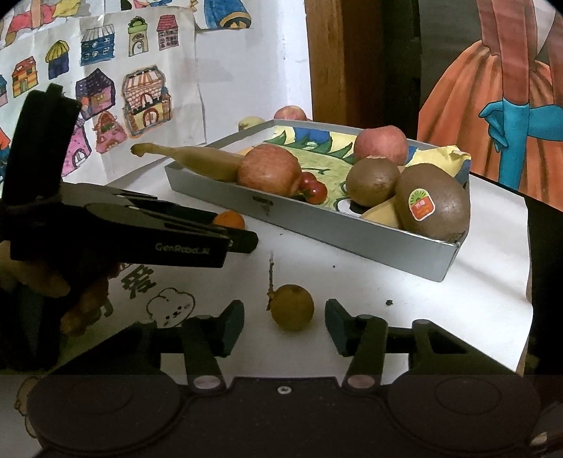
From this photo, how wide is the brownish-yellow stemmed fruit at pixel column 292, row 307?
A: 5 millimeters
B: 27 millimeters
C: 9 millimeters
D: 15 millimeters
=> B
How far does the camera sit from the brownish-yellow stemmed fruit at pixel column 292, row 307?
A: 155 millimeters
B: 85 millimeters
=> A
